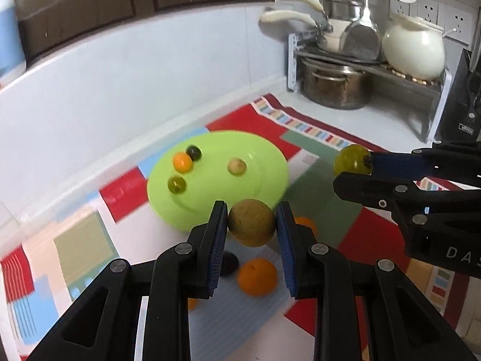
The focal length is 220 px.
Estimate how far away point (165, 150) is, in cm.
39.0
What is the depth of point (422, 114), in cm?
49.6
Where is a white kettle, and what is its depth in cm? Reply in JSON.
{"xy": [412, 50], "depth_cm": 31.9}
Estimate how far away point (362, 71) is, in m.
0.442
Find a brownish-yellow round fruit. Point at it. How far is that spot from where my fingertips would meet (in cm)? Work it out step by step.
Where the fingertips would meet: at (250, 208), depth ~ 13.1 cm
Brownish-yellow round fruit: at (251, 222), depth ~ 11.1 cm
Forward = object depth - fingertip depth = 11.1 - 13.1 = -2.0 cm
Right of the fingertips ~ 0.0 cm
Down from the fingertips ~ 0.2 cm
Total distance = sqrt(forward**2 + right**2 + down**2) = sqrt((-2.0)**2 + 0.0**2 + 0.2**2) = 2.0 cm
